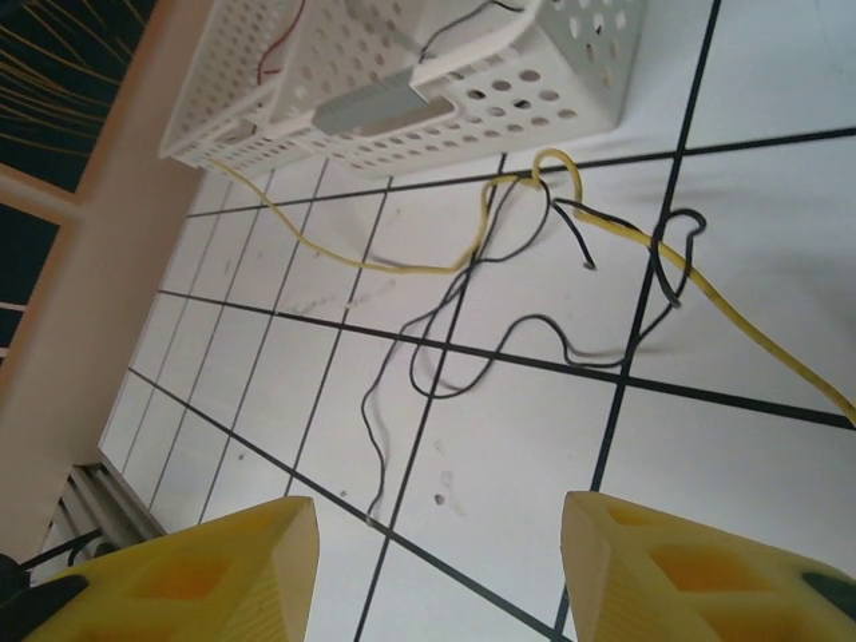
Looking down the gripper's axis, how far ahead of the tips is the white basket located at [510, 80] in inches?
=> 7 inches.
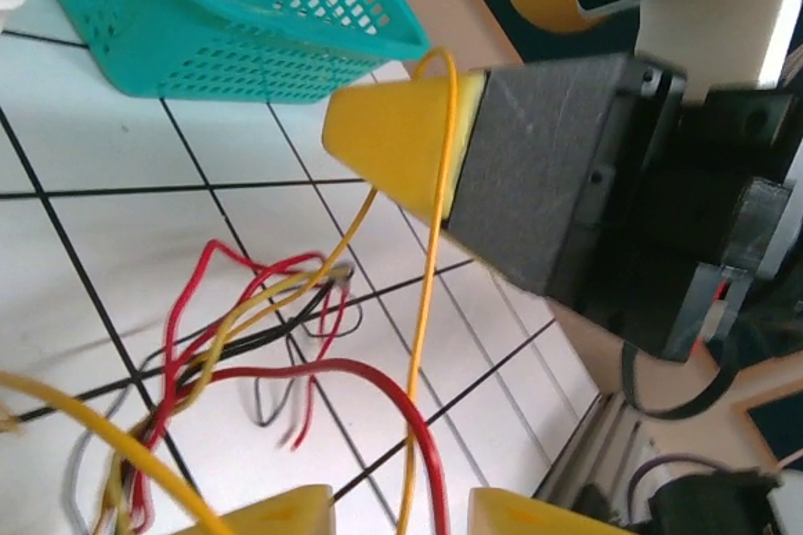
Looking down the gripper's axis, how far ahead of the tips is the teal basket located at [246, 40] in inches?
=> 11 inches.
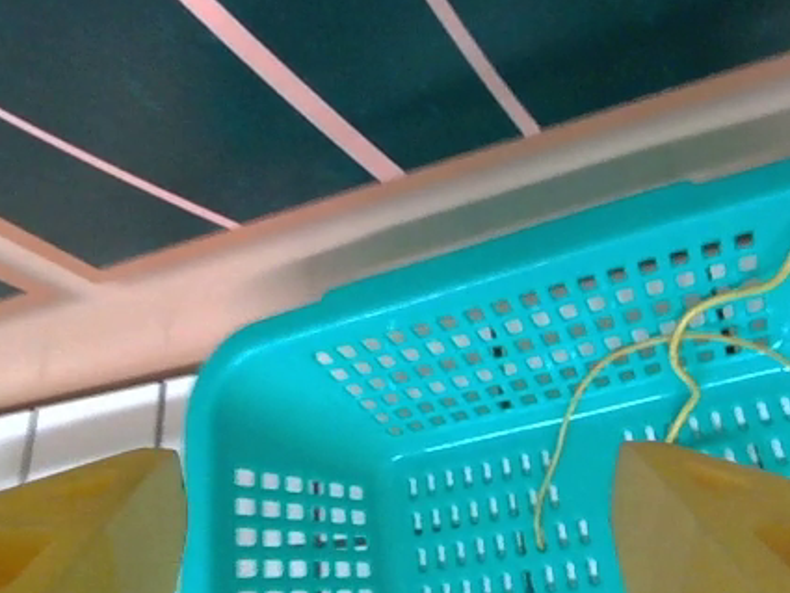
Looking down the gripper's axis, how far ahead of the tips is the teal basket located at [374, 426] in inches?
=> 7 inches.
